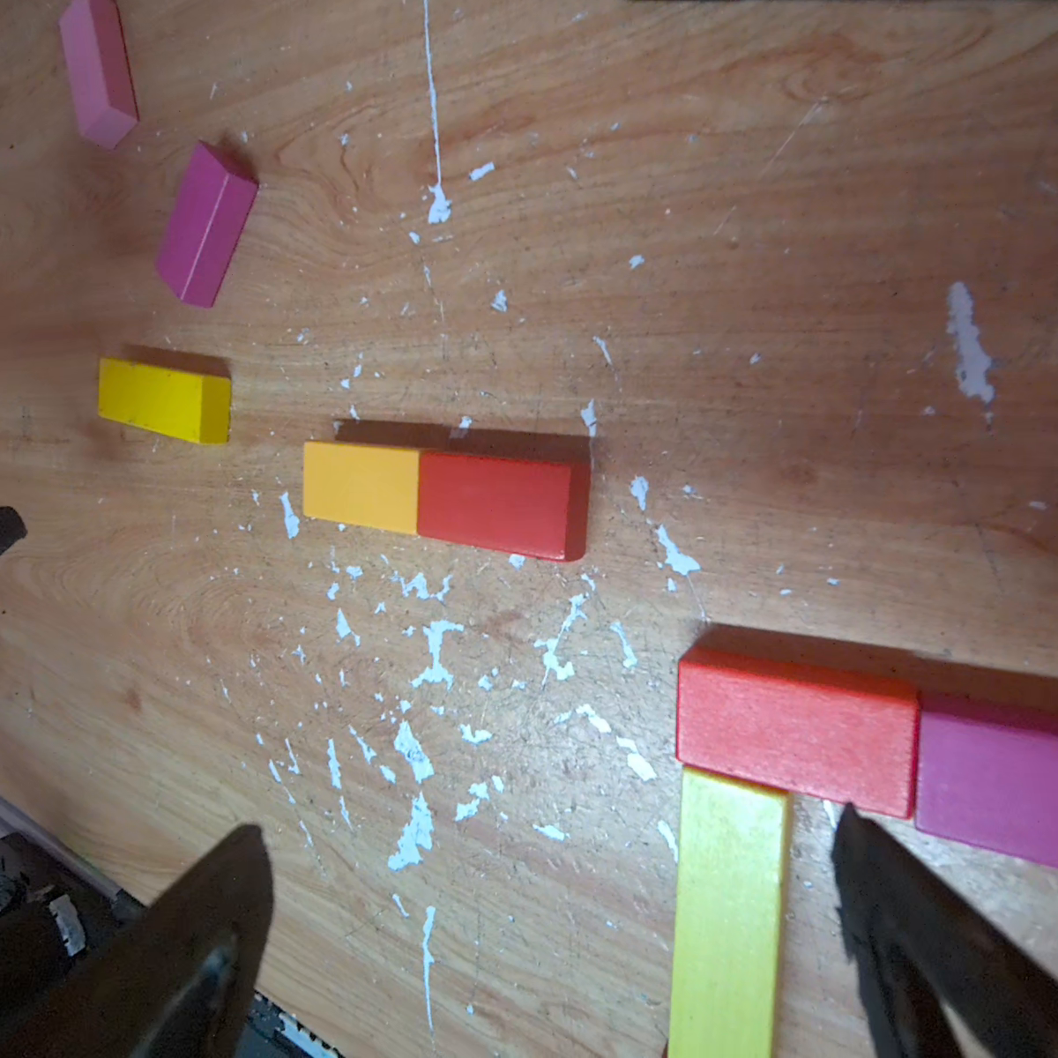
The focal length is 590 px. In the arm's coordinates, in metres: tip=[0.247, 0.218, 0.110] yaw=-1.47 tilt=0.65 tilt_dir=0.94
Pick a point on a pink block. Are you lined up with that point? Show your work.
Pink block: pixel (97, 75)
Spot straight below the gripper: (703, 697)
Error right in the image: about -0.310 m
Error up in the image: about 0.247 m
Image right, in the arm's axes = (cos(yaw), sin(yaw)) = (cos(-1.47), sin(-1.47)) = (0.101, -0.995)
Image up, in the arm's axes = (-sin(yaw), cos(yaw)) = (0.995, 0.101)
Move = error right * image right + error up * image up = -0.310 * (0.101, -0.995) + 0.247 * (0.995, 0.101) = (0.214, 0.333) m
New position = tip + move = (0.247, 0.218) + (0.214, 0.333) = (0.461, 0.551) m
Length of the move = sqrt(0.214^2 + 0.333^2) = 0.396 m
Lined up (within 0.02 m)? 0.396 >= 0.02, so no
